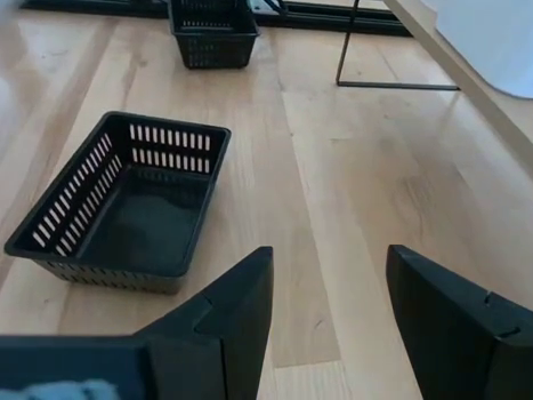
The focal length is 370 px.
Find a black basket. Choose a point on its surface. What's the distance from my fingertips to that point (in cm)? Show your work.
Where the fingertips would meet: pixel (329, 260), depth ≈ 10.9 cm
Black basket: pixel (107, 230), depth ≈ 30.1 cm
Ahead = object depth - fingertip depth = 30.1 - 10.9 = 19.2 cm
Right of the fingertips ≈ -16.2 cm
Down from the fingertips ≈ 0.9 cm
Straight-line distance = sqrt(ahead^2 + right^2 + down^2) = sqrt(19.2^2 + (-16.2)^2 + 0.9^2) = 25.1 cm
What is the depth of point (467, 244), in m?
0.346
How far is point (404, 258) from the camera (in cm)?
9.4
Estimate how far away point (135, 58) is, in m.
0.496
